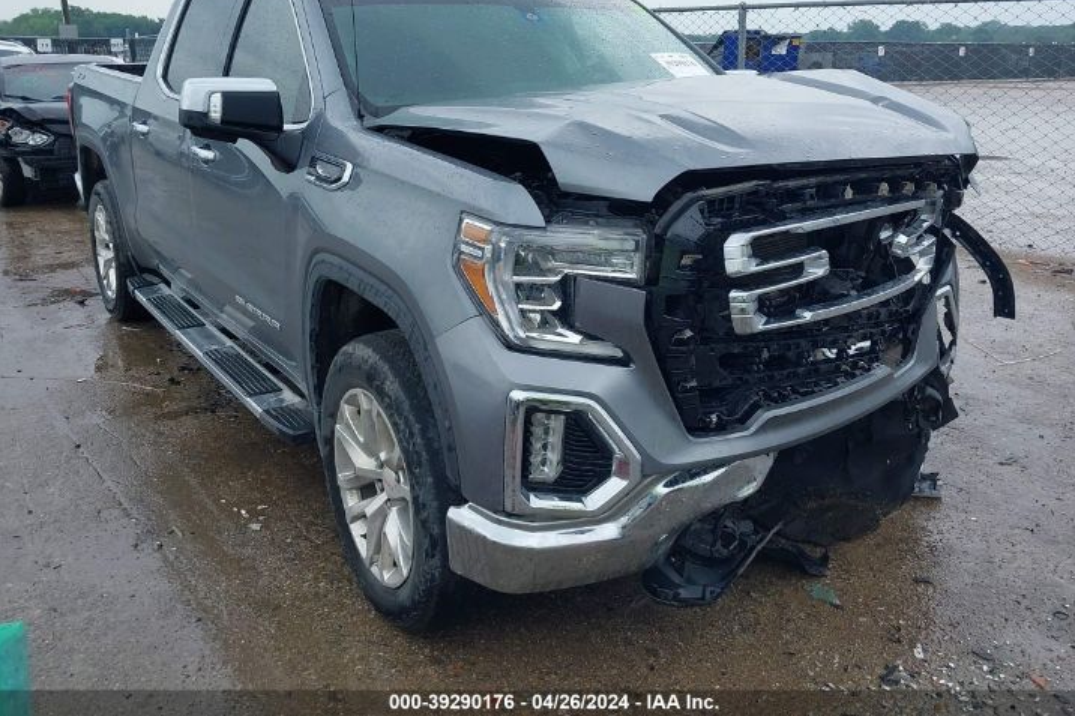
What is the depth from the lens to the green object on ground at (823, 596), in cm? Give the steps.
Edge pixels: (805, 584), (841, 602)
True span across the view ≈ 12.4 cm
Apparent span = √((841 − 805)² + (602 − 584)²) = 40 px
Focal length ≈ 990 px
Depth = focal length × true span / apparent span = 990 × 12.4 / 40 = 306.9 cm
